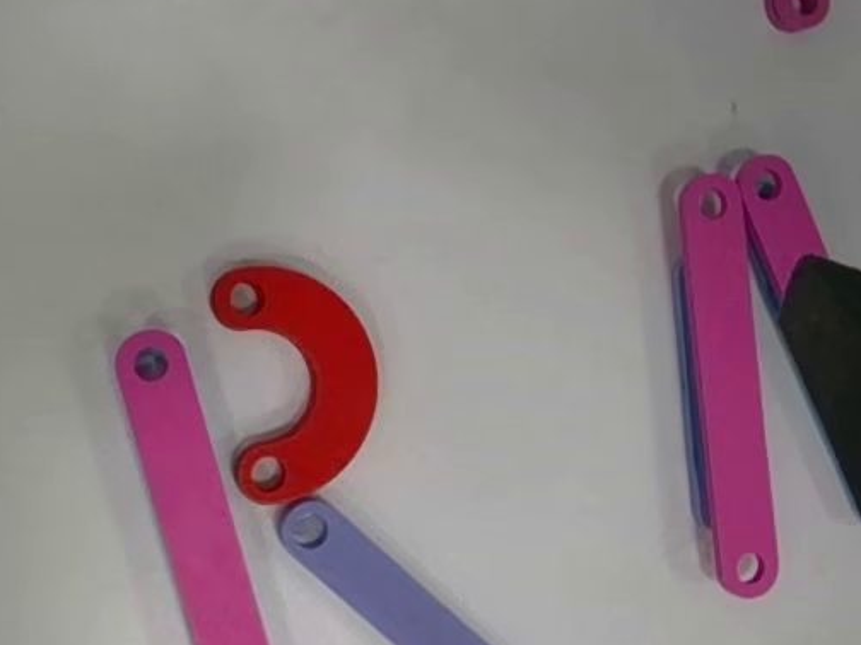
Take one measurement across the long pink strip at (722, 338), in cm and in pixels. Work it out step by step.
Real size ≈ 13.0 cm
Endpoints: (706, 174), (747, 595)
Size in pixels = √((747 - 706)² + (595 - 174)²) = 423 px
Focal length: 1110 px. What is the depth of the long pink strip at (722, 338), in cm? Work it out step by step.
Distance from the camera = focal length × real size / size in pixels = 1110 × 13.0 / 423 = 34.1 cm
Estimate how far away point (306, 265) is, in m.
0.323
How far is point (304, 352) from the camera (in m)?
0.320
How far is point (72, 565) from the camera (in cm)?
31.1
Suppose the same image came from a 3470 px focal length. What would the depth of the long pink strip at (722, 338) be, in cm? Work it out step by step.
Distance from the camera = focal length × real size / size in pixels = 3470 × 13.0 / 423 = 106.6 cm
